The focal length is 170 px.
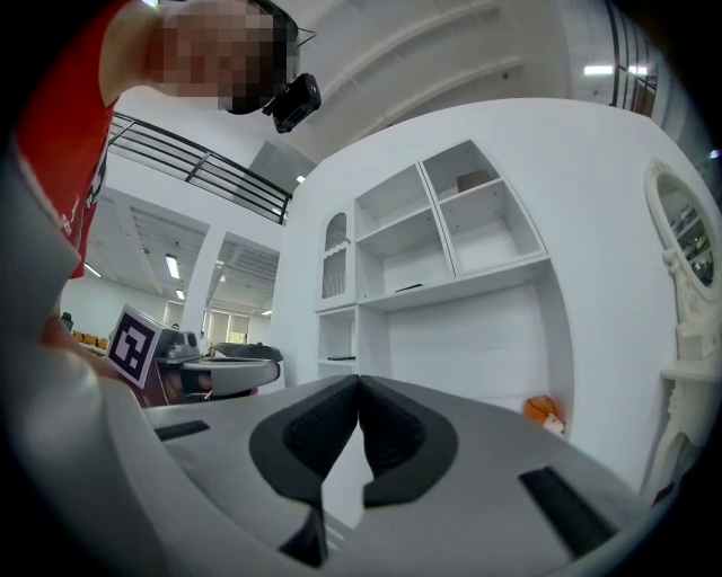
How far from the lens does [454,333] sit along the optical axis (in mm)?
635

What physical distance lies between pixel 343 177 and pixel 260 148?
250.6cm

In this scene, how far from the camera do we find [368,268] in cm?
83.2

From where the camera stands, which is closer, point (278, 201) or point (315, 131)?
point (278, 201)

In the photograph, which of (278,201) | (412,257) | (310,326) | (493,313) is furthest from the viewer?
(278,201)

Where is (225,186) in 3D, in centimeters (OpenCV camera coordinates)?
(-201.3, -145.1, 186.0)

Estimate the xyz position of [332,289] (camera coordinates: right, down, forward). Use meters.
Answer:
(-0.152, 0.016, 0.824)

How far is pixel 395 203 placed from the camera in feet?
3.032

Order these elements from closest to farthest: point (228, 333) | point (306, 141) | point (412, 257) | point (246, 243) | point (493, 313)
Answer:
point (493, 313), point (412, 257), point (246, 243), point (306, 141), point (228, 333)

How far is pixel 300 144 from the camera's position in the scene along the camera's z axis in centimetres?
280.1

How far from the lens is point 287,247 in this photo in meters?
1.987

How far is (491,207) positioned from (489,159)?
0.620ft

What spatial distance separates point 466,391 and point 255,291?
431.6 centimetres

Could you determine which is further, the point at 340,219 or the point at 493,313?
the point at 340,219

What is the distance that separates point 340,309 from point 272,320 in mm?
1422

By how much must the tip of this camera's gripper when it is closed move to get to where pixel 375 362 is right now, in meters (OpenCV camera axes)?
(0.058, 0.278, 0.589)

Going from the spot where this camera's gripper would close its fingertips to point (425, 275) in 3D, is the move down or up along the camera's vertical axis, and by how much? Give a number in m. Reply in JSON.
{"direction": "up", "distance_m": 0.102}

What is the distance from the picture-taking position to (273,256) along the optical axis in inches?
83.96

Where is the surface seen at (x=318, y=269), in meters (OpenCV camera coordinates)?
(-0.247, -0.088, 0.920)

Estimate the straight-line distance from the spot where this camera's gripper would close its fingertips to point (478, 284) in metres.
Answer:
0.551

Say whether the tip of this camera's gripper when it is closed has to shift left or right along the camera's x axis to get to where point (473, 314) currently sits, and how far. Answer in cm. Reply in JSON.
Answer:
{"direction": "right", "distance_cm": 44.4}

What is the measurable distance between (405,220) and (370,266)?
0.291 metres

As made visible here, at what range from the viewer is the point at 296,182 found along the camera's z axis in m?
3.407

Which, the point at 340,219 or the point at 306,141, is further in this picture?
the point at 306,141

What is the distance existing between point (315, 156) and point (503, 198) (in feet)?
12.752

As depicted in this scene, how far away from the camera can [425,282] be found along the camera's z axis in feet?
2.544

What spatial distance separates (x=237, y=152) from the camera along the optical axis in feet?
6.782
